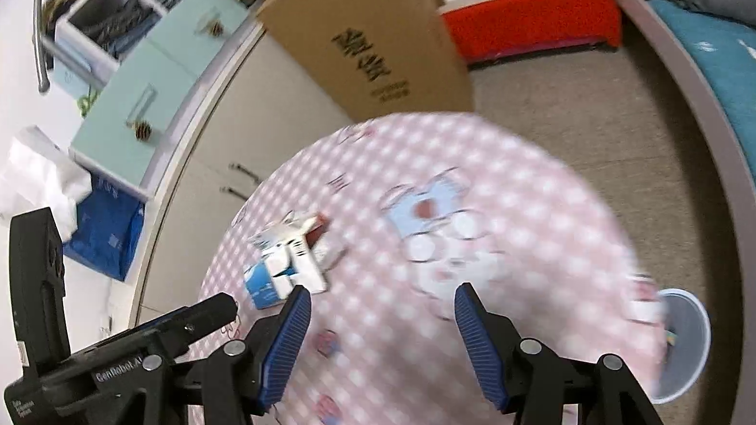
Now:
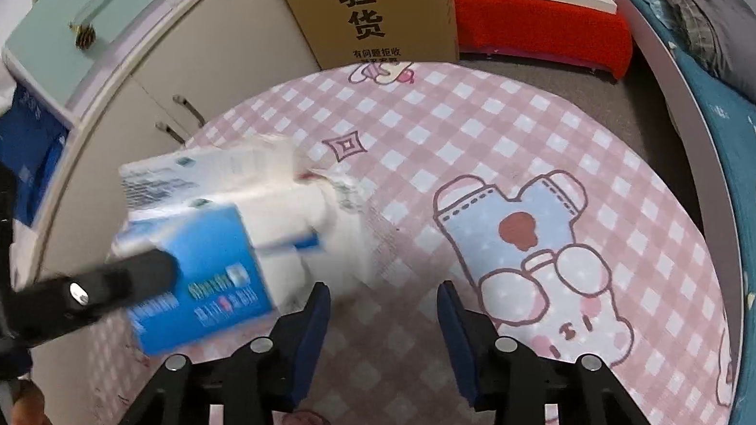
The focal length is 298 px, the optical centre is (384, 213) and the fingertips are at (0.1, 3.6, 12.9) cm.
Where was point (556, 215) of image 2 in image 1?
[448, 195]
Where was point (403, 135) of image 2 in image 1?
[366, 170]
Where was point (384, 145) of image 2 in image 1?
[357, 178]
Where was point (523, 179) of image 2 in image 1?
[430, 180]
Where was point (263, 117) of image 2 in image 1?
[294, 174]
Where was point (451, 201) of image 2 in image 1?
[388, 202]
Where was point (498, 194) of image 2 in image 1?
[414, 192]
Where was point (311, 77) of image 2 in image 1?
[317, 143]
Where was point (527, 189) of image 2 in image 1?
[431, 184]
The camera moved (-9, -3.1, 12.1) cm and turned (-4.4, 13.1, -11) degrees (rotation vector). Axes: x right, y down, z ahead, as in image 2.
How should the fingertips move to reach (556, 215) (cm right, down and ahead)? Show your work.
Match in image 1: (448, 195)
Lens distortion: too large to triangulate
Depth ≈ 13.7 cm
Right of the camera ≈ 9.0 cm
Down from the camera ≈ 0.1 cm
Offset = (right, down, depth) - fingertips = (9.0, 0.1, 13.7) - (0.1, 3.6, 12.9) = (8.9, -3.5, 0.8) cm
Would closing now pinch that exact spot? no
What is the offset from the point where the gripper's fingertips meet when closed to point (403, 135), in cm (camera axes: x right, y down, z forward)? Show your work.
Match in image 1: (366, 170)
Lens distortion: small
Corrected for the turn = (366, 170) rotated by (4.4, -13.1, 11) degrees = (306, 135)
Parallax in x = 306 - 403 = -97 px
Pixels from centre = 306 - 384 = -78 px
Depth = (focal length · move right - pixels from centre · move ahead) / parallax = (298 · (-9) - (-78) · 12.1) / (-97) = (-2682 - (-943.8)) / (-97) = -1738.2 / (-97) = 17.9 cm
Right of the camera = (x - centre x) · depth / focal length = (403 - 384) · 17.9 / 298 = 1.1 cm
Down from the camera = (y - centre y) · depth / focal length = (135 - 213) · 17.9 / 298 = -4.7 cm
Offset = (right, down, depth) - fingertips = (1.1, -4.7, 17.9) - (0.1, 3.6, 12.9) = (1.0, -8.3, 5.0) cm
Would closing now pinch that exact spot? no
